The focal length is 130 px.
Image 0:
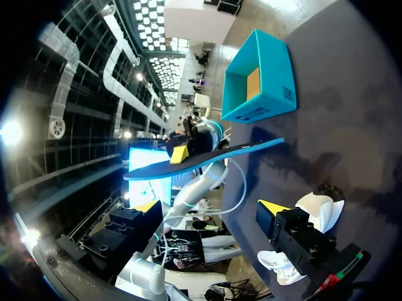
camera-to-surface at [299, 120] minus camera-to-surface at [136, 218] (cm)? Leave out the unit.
25.2

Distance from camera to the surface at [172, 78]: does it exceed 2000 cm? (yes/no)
No.

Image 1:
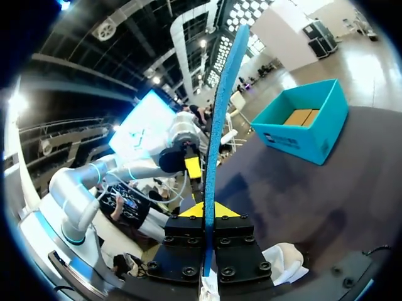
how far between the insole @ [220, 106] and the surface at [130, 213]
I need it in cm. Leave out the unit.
174.2

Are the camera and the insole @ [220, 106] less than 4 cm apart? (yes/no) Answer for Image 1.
No.

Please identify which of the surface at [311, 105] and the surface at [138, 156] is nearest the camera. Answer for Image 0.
surface at [311, 105]

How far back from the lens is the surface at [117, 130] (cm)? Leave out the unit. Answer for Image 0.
500.5

